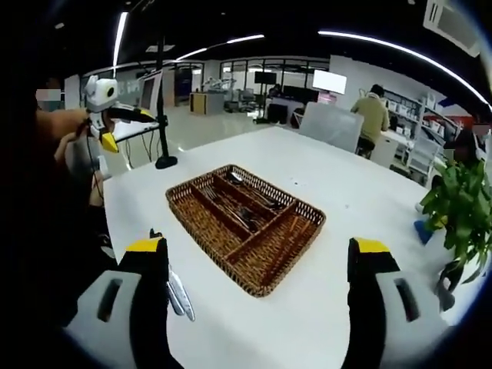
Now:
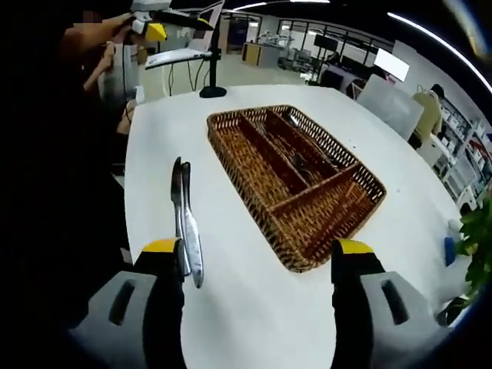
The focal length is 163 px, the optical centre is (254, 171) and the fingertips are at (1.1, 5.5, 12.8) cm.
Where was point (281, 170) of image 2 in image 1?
[231, 225]
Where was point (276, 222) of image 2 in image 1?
[231, 266]
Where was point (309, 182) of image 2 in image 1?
[254, 229]
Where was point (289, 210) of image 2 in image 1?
[243, 254]
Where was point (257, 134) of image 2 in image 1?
[206, 200]
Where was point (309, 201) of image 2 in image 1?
[258, 244]
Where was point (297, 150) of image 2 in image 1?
[243, 204]
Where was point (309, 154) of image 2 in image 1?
[253, 206]
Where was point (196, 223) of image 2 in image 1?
[178, 277]
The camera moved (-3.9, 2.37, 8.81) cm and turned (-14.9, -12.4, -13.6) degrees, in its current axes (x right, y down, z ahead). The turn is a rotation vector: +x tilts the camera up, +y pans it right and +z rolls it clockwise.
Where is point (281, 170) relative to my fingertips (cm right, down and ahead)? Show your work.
Same point in image 1: (231, 225)
Lens distortion: too large to triangulate
Depth ≈ 29.2 cm
Right of the camera = (x − centre x) × depth ÷ focal length = (281 − 254) × 29.2 ÷ 163 = 4.8 cm
Down from the camera = (y − centre y) × depth ÷ focal length = (170 − 171) × 29.2 ÷ 163 = -0.2 cm
Offset = (right, down, depth) − fingertips = (4.8, -0.2, 29.2) − (1.1, 5.5, 12.8) = (3.7, -5.7, 16.4) cm
If I closed now, would that point be between the fingertips? no
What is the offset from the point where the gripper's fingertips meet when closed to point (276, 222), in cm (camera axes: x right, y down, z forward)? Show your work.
Same point in image 1: (231, 266)
Lens distortion: too large to triangulate
Depth ≈ 18.9 cm
Right of the camera ≈ 2.6 cm
Down from the camera ≈ 6.1 cm
Offset = (right, down, depth) − fingertips = (2.6, 6.1, 18.9) − (1.1, 5.5, 12.8) = (1.5, 0.6, 6.1) cm
If I closed now, would that point be between the fingertips? no
